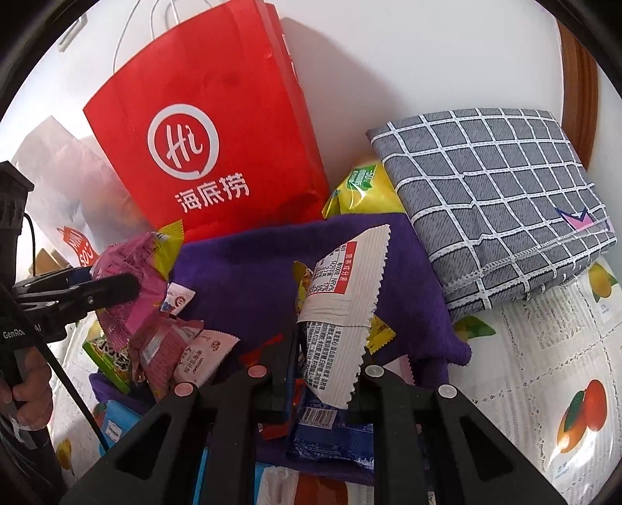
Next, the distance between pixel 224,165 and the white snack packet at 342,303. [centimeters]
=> They're about 19.2 cm apart.
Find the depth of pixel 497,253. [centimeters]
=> That's 15.7 cm.
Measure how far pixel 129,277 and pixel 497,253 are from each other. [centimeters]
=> approx 27.6 cm
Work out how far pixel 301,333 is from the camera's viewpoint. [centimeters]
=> Approximately 9.6 cm.
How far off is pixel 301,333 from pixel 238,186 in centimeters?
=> Close to 18.2 cm.
